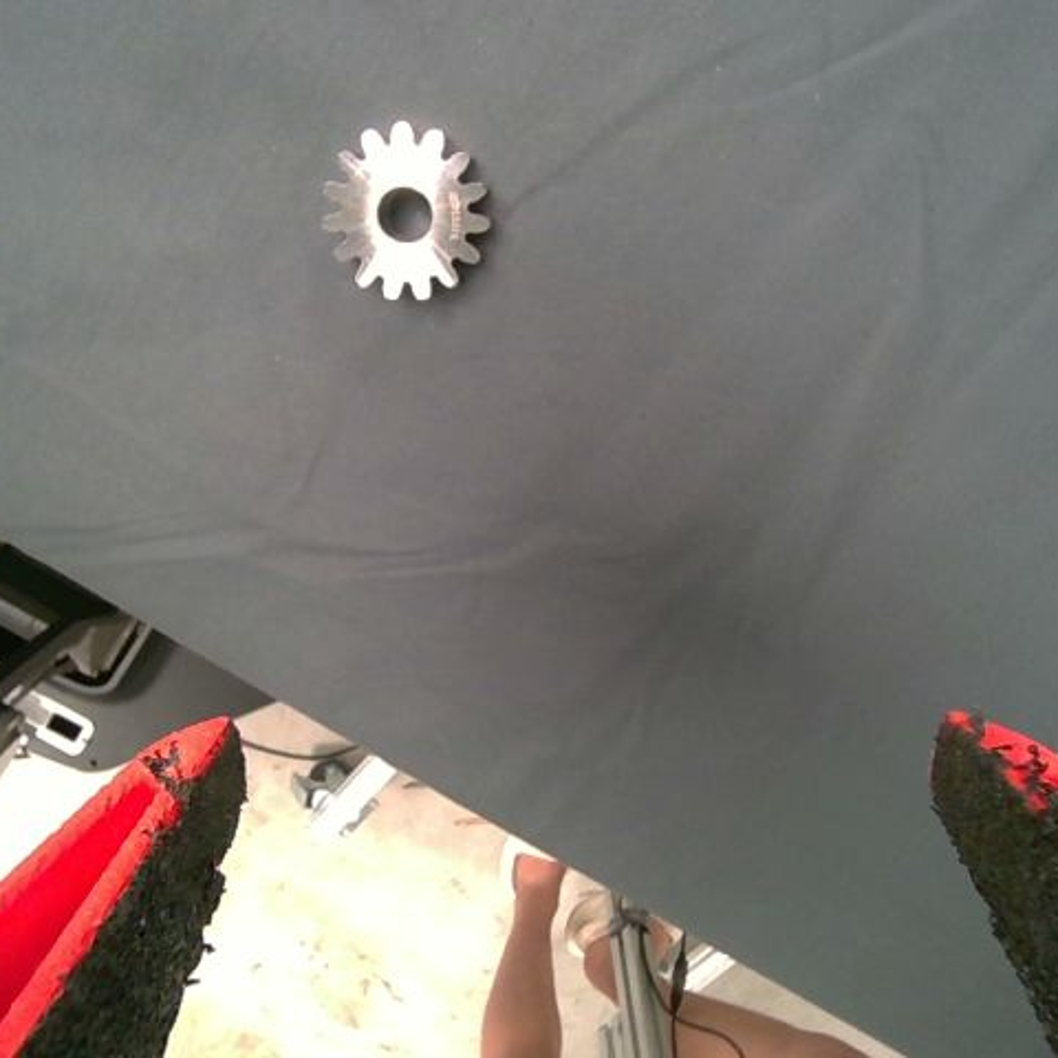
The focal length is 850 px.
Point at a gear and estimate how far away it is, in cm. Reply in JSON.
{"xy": [395, 166], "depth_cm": 26.3}
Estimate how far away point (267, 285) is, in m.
0.283
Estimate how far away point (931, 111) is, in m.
0.260
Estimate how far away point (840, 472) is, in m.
0.310
